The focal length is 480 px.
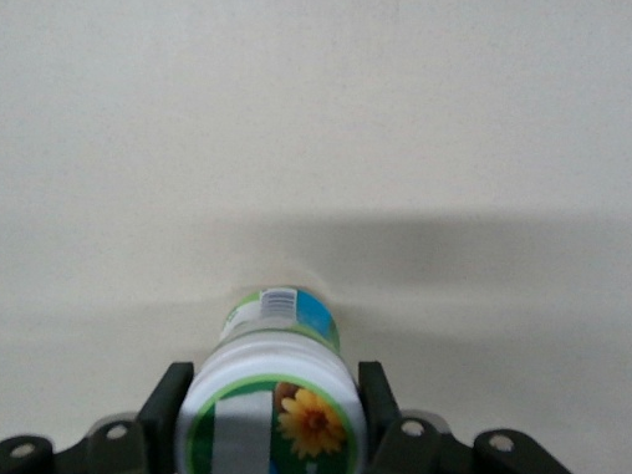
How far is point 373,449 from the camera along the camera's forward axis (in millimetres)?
119

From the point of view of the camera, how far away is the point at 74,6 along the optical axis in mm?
193

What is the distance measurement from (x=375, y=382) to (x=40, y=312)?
0.547 feet

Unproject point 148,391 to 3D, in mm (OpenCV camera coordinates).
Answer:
(-78, 72, 225)

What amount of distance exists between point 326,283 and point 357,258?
0.02m

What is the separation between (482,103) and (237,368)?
146 millimetres

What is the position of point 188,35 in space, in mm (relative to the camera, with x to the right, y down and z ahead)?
(-53, -84, 195)

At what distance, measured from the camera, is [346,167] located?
20.5cm

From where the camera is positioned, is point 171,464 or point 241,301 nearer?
point 171,464

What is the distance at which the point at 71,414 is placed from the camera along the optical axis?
228 mm

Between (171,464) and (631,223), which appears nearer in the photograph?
(171,464)

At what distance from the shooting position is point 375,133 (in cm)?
20.2

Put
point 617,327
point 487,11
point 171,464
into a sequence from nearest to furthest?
point 171,464
point 487,11
point 617,327

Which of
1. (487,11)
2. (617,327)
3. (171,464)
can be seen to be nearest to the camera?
(171,464)

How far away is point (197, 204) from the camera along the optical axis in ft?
0.68

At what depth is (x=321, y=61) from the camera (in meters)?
0.20

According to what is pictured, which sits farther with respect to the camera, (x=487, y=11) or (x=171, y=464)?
(x=487, y=11)

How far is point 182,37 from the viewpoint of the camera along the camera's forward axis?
19.5 centimetres

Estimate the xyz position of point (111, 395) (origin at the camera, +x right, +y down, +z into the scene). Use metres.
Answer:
(-0.096, 0.074, 0.226)

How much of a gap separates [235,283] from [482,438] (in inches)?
5.27

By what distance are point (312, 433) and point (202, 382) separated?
0.107 ft

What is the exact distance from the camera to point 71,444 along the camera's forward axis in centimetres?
23.0

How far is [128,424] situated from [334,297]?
0.12m
